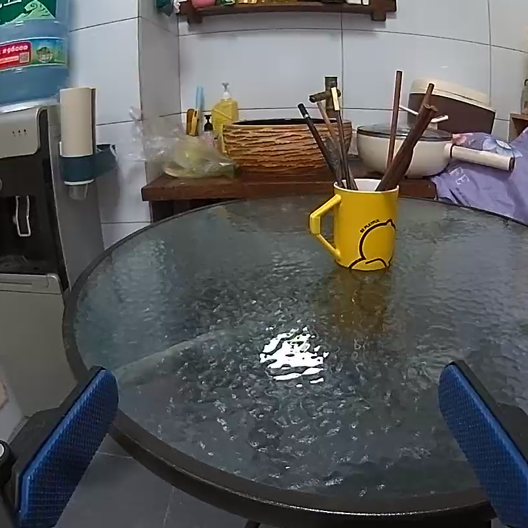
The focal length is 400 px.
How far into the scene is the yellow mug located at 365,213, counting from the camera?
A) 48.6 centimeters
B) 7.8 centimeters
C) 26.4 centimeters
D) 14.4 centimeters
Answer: A
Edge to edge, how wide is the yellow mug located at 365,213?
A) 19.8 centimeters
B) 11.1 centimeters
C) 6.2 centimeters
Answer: B
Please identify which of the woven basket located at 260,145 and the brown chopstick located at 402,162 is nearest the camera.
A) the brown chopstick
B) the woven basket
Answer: A
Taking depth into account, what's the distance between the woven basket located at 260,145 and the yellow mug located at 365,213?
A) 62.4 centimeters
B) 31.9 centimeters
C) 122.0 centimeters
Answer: A
